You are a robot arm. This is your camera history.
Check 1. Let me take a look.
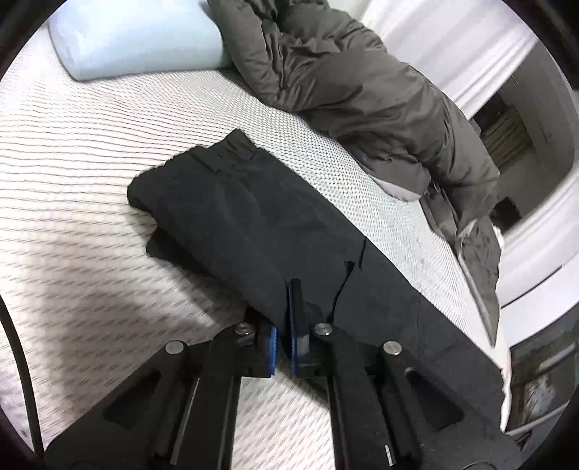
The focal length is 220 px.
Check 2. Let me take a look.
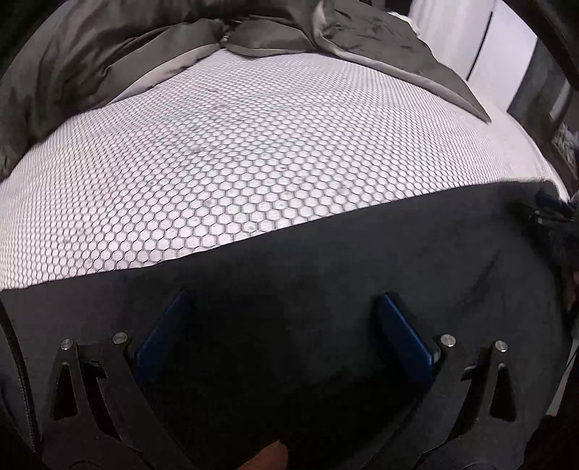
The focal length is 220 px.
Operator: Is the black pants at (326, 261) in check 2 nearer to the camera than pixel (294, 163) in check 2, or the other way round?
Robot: The black pants at (326, 261) in check 2.
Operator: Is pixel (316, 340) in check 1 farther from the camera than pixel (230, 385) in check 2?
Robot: No.
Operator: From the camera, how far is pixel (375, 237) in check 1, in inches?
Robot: 12.3 inches.
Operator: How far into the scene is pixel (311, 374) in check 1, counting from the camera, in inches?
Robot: 2.7 inches.
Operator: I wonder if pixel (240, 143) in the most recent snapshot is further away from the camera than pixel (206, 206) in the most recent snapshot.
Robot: Yes.
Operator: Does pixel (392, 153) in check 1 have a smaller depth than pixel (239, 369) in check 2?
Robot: No.
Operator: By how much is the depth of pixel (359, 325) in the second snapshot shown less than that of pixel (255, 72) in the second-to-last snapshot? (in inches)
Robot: 9.9 inches.
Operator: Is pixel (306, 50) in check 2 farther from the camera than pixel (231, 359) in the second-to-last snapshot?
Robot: Yes.
